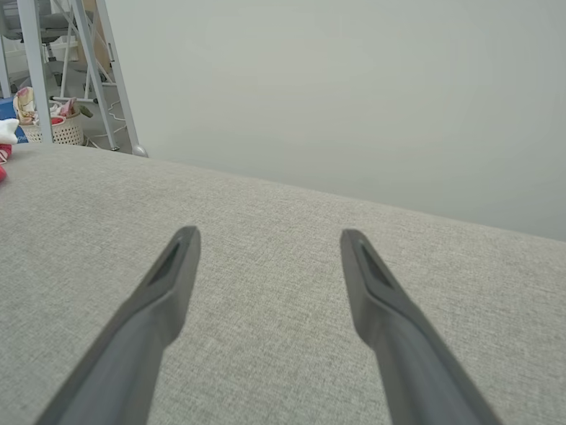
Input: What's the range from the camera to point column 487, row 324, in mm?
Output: 192 mm
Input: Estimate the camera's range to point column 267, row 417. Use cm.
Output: 14.6 cm
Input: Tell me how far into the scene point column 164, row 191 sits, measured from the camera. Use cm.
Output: 32.4 cm
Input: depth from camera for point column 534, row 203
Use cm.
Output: 44.5 cm
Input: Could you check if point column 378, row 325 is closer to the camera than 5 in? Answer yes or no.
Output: yes
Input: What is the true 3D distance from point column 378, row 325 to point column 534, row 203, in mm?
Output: 461 mm
